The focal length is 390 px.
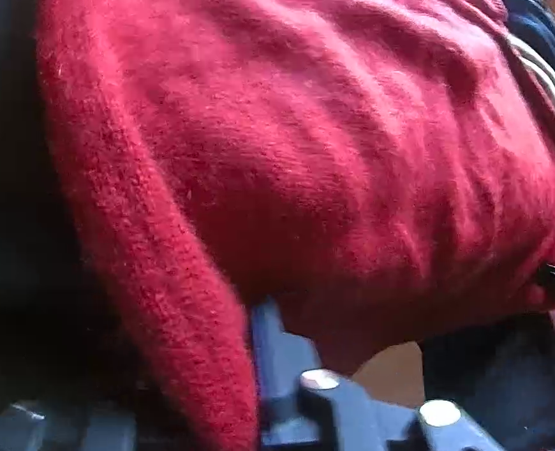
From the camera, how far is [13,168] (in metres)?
0.089

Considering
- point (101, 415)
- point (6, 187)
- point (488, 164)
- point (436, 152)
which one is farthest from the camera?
point (488, 164)

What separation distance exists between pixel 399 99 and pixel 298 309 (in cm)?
9.8

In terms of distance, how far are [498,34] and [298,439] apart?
1.368 feet

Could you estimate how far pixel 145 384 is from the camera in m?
0.076

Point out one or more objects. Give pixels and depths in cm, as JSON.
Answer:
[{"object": "fuzzy red knit sweater", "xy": [293, 98], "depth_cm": 12.5}]

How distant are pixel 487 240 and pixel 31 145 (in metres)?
0.213

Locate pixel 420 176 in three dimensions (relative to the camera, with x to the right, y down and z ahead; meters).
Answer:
(0.061, -0.020, 0.158)

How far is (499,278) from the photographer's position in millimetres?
243

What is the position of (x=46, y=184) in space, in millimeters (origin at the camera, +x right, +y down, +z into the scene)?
(-63, -11, 94)

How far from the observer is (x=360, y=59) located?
0.157m

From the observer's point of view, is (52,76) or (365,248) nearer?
(52,76)

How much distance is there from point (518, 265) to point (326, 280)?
0.678 ft

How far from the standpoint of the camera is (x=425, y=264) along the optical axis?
16.5 cm

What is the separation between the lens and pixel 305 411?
0.248 ft

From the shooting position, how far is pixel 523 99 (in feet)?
1.047

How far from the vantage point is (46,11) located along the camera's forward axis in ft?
0.264

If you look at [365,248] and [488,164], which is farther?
[488,164]
